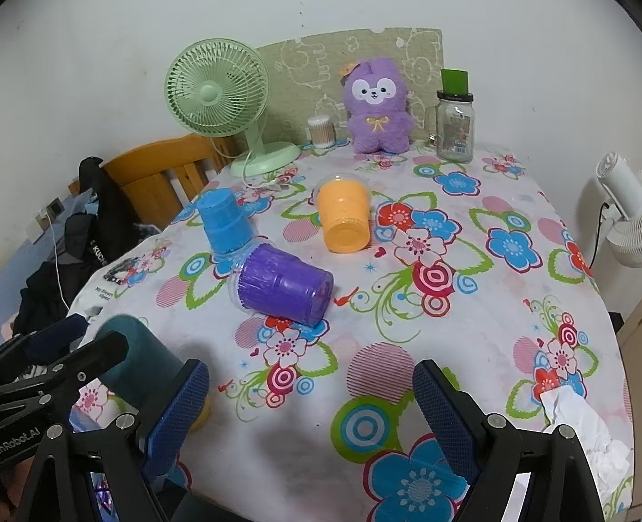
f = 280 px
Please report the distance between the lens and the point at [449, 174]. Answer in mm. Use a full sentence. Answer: In camera coordinates, the point at [449, 174] has a depth of 455 mm.
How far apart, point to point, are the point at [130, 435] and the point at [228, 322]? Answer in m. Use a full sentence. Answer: The distance from the point at [130, 435] to the point at [228, 322] is 0.238 m.
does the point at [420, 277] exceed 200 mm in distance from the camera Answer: yes
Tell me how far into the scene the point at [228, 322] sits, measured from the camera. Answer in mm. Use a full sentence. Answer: The camera sees the point at [228, 322] at a depth of 289 mm.
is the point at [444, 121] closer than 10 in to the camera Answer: no
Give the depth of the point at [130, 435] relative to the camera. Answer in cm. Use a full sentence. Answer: The z-distance from the camera to the point at [130, 435] is 5.6 cm.
